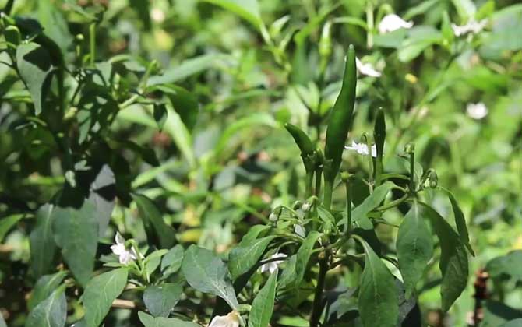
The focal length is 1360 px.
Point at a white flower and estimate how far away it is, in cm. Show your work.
Location: (469, 27)
Edge pixels: (453, 31), (487, 22)
Size in pixels = √((487 − 453)² + (31 − 22)²) = 35 px
True size ≈ 2.2 cm
Depth = focal length × true size / size in pixels = 1360 × 2.2 / 35 = 85.5 cm
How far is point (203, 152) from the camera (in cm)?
102.8
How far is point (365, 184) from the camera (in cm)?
65.1
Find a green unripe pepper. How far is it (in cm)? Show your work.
Location: (340, 124)
Edge pixels: (326, 205), (352, 46)
Size in pixels = √((352 − 326)² + (205 − 46)²) = 161 px
True size ≈ 7.4 cm
Depth = focal length × true size / size in pixels = 1360 × 7.4 / 161 = 62.5 cm
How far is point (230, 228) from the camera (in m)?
0.938
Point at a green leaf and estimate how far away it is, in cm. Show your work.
Location: (449, 259)
Edge pixels: (430, 206), (456, 298)
Size in pixels = √((456 − 430)² + (298 − 206)²) = 96 px
True size ≈ 4.2 cm
Depth = focal length × true size / size in pixels = 1360 × 4.2 / 96 = 59.5 cm
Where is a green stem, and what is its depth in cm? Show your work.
Location: (348, 208)
Edge pixels: (347, 235), (348, 178)
Size in pixels = √((348 − 347)² + (235 − 178)²) = 57 px
True size ≈ 2.5 cm
Depth = focal length × true size / size in pixels = 1360 × 2.5 / 57 = 59.6 cm
